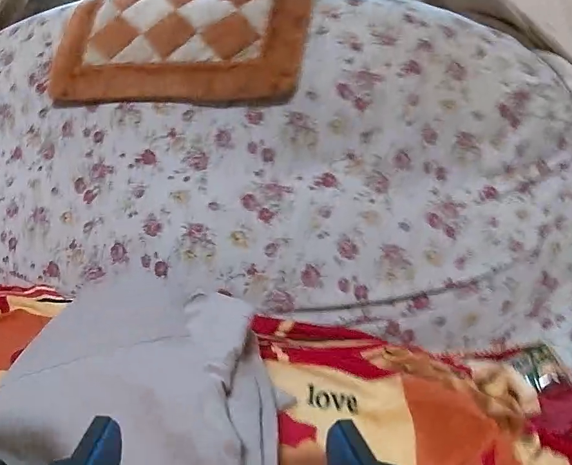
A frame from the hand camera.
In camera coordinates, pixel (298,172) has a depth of 56 centimeters.
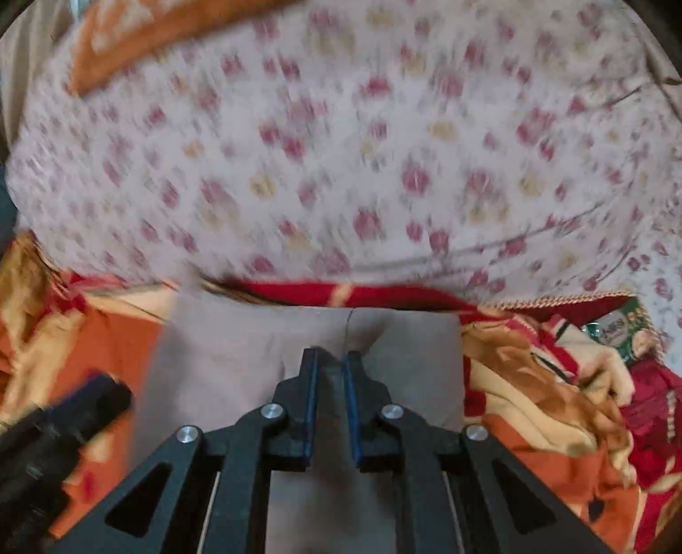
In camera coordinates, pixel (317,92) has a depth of 23 centimeters.
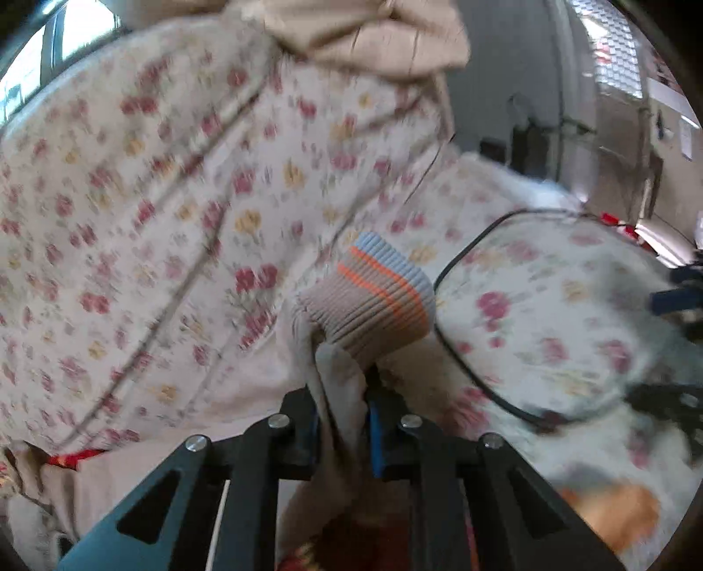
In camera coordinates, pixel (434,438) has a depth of 7 centimeters.
